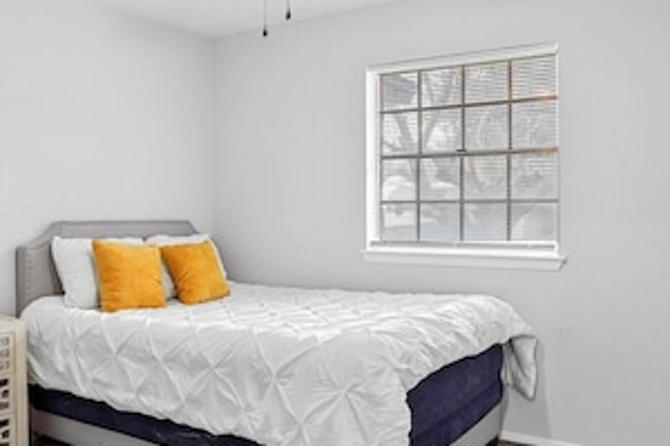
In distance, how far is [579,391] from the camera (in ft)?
12.2

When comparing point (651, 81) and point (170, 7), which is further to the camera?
point (170, 7)

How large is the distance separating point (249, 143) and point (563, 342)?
2396mm

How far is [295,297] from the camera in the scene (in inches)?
156

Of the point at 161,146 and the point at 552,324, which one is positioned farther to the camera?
the point at 161,146

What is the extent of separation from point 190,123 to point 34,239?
149 cm

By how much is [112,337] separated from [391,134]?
2.17 metres

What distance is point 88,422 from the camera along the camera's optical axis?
326 centimetres

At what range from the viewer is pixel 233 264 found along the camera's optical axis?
16.1 ft

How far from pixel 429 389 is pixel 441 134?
1903 mm

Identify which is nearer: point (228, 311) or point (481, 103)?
point (228, 311)

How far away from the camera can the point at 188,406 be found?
2.83 meters

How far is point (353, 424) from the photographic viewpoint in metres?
2.44

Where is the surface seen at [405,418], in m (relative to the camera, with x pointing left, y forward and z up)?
(-0.24, 2.44, -0.68)

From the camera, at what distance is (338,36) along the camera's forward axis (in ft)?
14.5

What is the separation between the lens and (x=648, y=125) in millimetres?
3555

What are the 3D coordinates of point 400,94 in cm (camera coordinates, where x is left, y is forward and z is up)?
(-39, 435, 79)

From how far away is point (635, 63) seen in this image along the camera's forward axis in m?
3.58

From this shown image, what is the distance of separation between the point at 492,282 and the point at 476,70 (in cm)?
122

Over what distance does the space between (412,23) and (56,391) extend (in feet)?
9.36

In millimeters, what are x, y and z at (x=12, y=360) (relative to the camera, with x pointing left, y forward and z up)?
(1519, 3145, -645)
